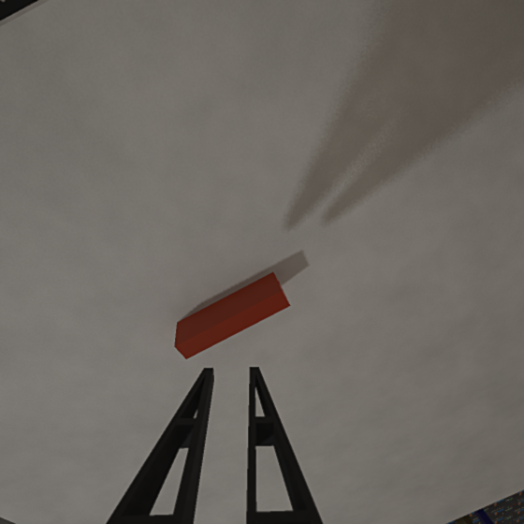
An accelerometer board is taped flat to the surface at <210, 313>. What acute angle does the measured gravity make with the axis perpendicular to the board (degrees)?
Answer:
90°.
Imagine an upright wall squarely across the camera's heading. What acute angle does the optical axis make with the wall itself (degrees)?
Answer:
29°.
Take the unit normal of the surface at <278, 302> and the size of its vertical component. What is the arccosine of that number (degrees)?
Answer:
0°.
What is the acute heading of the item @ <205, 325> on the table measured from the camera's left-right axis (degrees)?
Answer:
26°.
